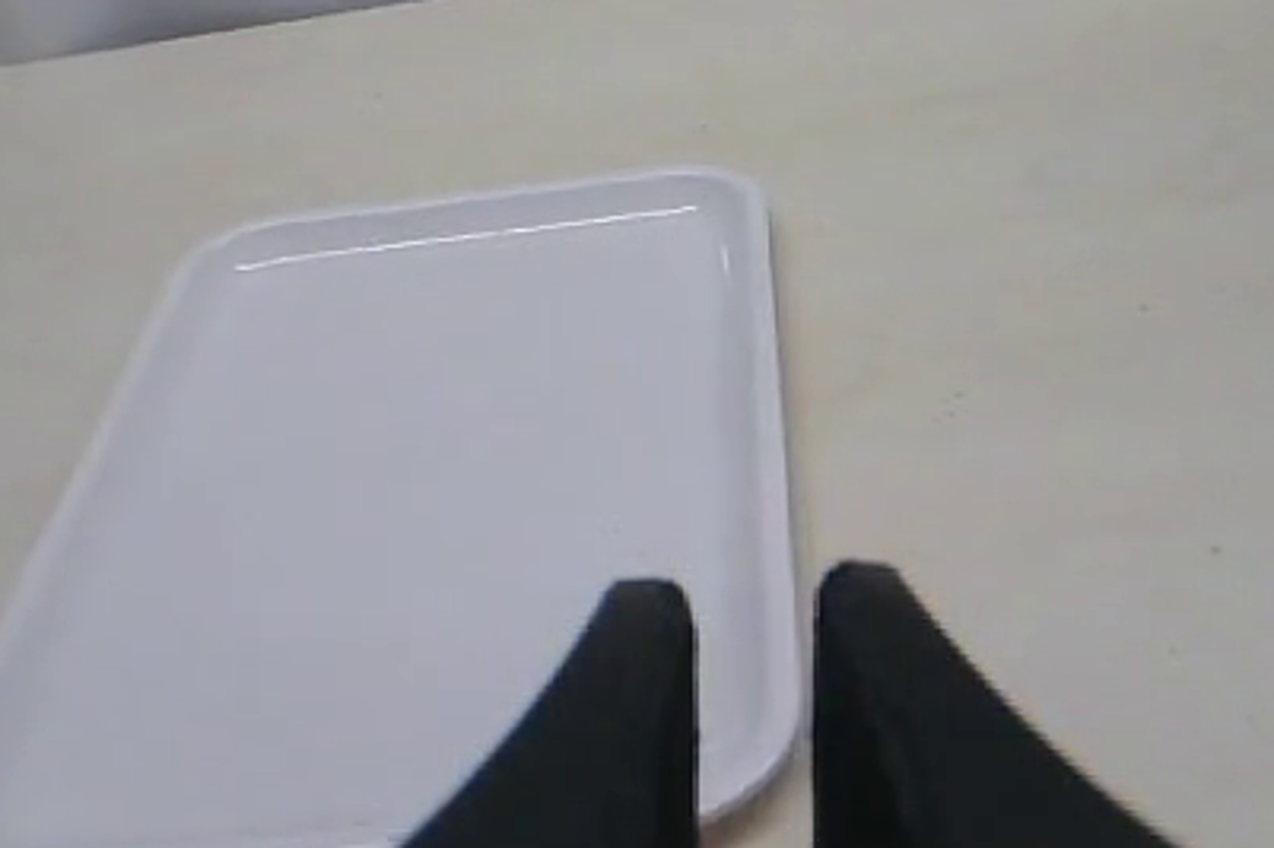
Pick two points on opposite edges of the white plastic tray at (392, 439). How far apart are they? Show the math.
True size ≈ 20.5 cm
Edge pixels: (19, 579), (782, 484)
Size in the image = √((782 - 19)² + (579 - 484)²) = 769 px
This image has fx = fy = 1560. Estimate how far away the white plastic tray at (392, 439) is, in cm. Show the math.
Depth = focal length · true size / size in the image = 1560 · 20.5 / 769 = 41.6 cm
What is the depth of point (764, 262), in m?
0.491
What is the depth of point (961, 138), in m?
0.560
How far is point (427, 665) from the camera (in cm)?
38.7
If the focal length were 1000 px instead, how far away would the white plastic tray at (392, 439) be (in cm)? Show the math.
Depth = focal length · true size / size in the image = 1000 · 20.5 / 769 = 26.7 cm
